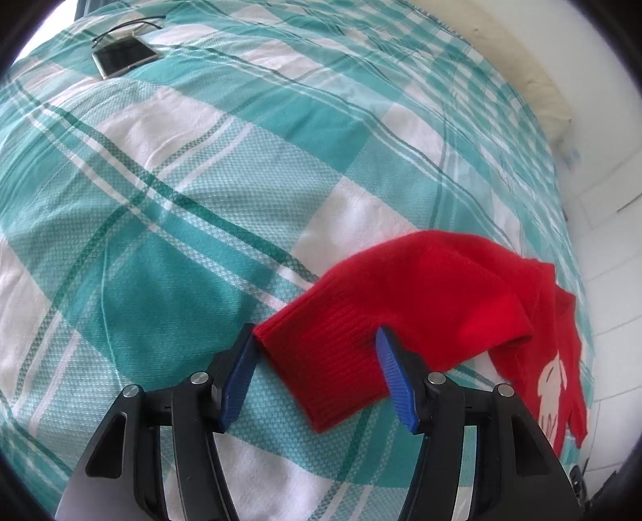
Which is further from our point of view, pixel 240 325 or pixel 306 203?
pixel 306 203

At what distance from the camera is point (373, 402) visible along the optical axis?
0.115 m

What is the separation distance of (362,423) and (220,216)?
0.131m

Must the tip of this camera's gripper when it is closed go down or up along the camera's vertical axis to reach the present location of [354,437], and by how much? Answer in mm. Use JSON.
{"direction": "down", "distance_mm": 54}

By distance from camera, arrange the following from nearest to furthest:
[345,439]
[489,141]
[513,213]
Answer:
1. [345,439]
2. [513,213]
3. [489,141]

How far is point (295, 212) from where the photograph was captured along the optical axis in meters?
0.138

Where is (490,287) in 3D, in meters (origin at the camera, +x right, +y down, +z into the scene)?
(0.117, 0.014, 0.139)

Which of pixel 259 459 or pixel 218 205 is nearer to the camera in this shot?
pixel 259 459

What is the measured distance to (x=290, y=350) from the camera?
10.4 centimetres

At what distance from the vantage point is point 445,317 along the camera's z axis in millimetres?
132

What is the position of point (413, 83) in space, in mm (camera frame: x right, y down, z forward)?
(169, -323, 326)

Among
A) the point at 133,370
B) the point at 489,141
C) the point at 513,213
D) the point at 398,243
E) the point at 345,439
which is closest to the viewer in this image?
the point at 133,370

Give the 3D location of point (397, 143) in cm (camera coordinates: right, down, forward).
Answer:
(7.3, -11.2, 19.9)

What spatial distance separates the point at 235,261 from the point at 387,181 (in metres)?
0.125

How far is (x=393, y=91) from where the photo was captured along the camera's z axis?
0.255 meters

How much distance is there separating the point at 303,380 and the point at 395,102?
0.972 ft

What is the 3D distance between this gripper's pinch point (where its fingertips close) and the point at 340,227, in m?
0.062

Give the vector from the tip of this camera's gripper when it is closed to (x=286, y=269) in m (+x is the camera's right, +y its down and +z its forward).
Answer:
(-0.016, -0.033, -0.007)

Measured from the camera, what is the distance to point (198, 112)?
0.139m

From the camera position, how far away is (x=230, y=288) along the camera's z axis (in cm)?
11.0

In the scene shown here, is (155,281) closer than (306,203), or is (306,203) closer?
(155,281)

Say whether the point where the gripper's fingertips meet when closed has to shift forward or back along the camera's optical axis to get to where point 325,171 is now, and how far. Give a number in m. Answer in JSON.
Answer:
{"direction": "forward", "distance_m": 0.025}

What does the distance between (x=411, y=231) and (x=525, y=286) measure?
11.5 cm

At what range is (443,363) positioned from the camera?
128 millimetres

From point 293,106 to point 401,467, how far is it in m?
0.267

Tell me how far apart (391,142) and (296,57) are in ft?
0.535

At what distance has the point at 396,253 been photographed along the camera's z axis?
130mm
